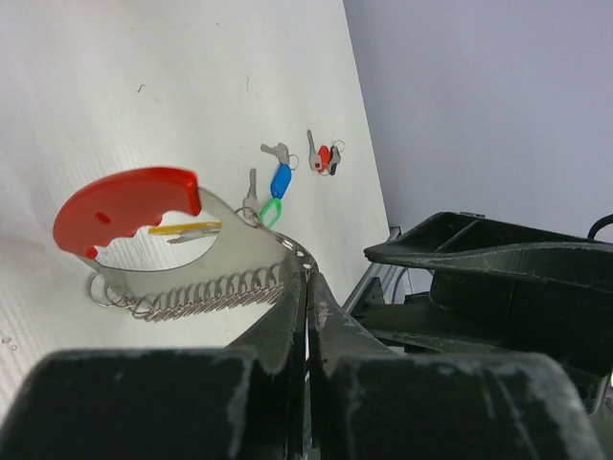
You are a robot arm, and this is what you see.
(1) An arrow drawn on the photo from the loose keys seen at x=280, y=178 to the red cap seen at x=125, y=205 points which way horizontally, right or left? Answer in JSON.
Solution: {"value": "left"}
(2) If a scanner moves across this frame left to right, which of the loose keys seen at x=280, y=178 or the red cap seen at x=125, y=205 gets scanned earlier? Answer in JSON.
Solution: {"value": "the red cap"}
